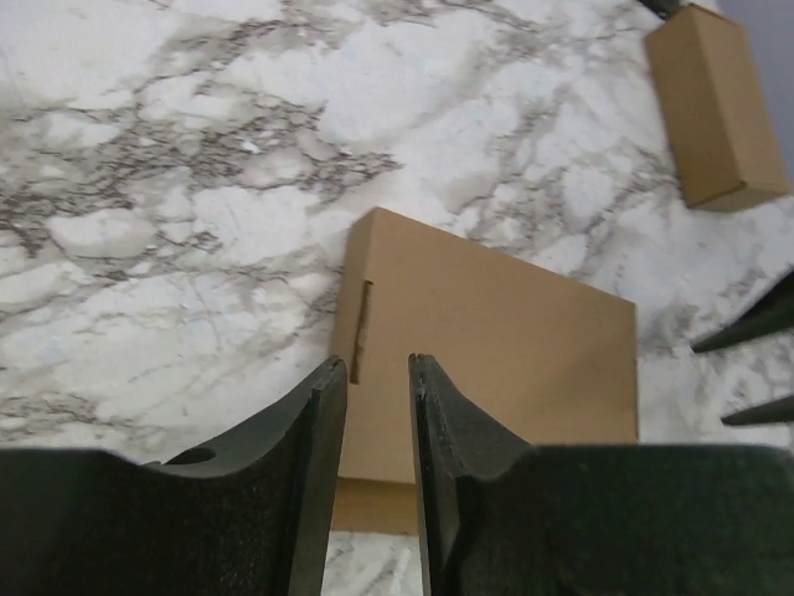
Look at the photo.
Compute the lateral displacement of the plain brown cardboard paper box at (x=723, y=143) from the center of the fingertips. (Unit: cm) Right: 29 centimetres.
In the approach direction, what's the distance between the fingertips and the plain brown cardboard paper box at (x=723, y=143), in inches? About 12 inches.
